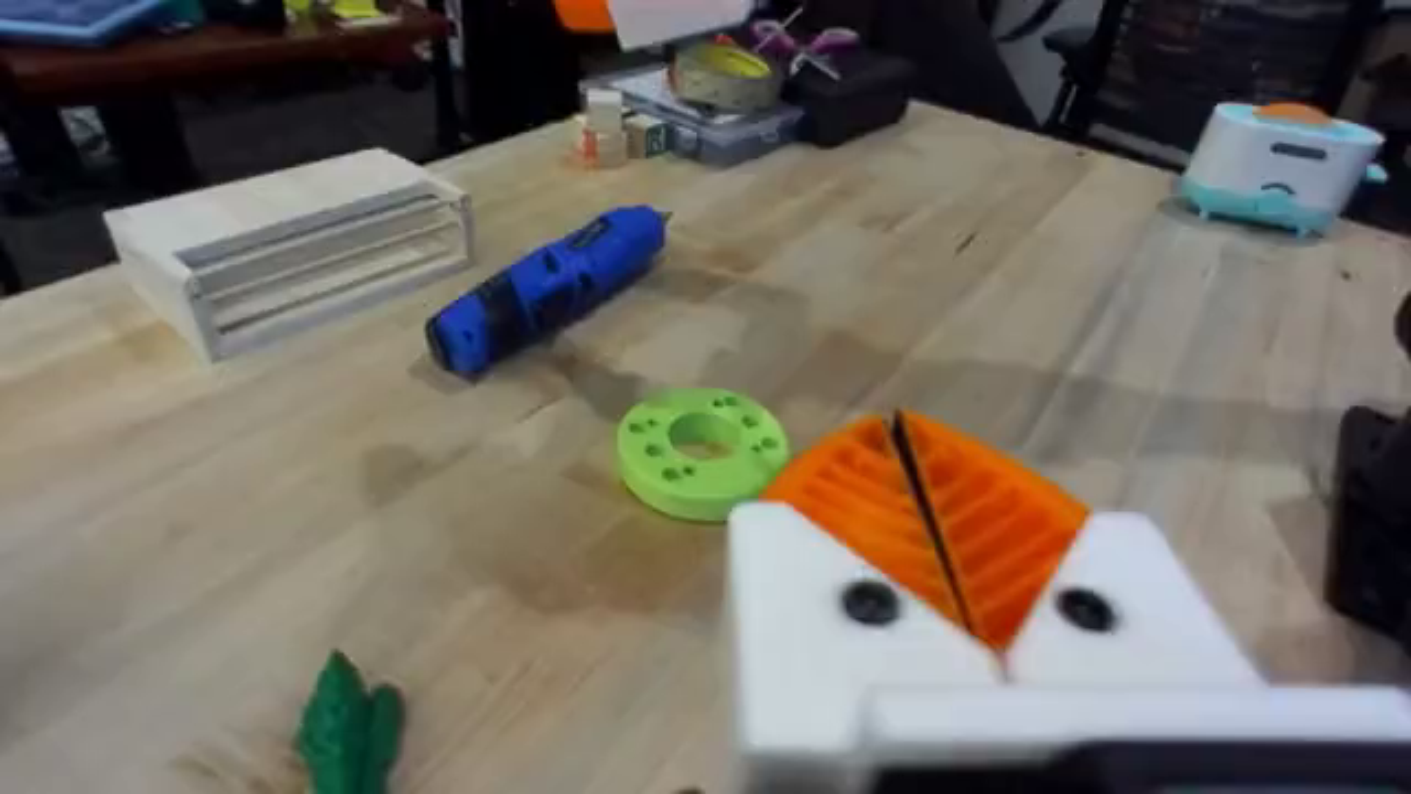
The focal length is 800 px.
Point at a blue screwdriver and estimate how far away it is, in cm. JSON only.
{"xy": [552, 287], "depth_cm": 49.1}
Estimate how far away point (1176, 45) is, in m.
1.657
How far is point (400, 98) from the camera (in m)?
3.283
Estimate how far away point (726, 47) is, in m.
0.825
